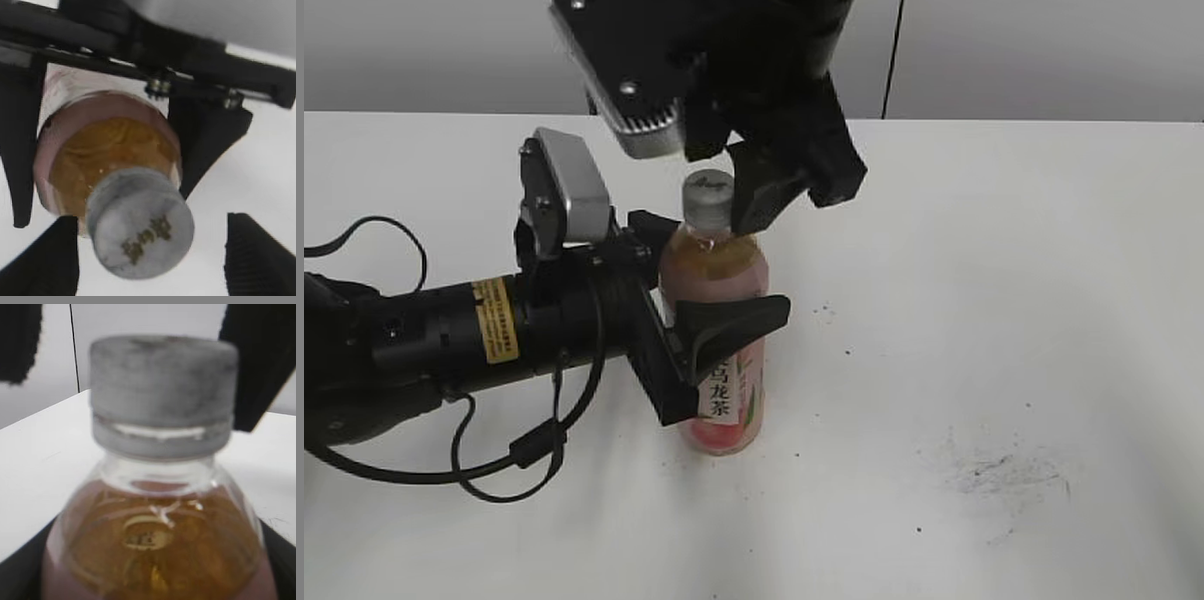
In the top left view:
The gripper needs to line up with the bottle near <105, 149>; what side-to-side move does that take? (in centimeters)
1.6 cm left.
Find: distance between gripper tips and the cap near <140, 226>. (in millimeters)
31 mm.
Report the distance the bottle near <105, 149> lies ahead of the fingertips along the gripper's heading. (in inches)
0.5 in.
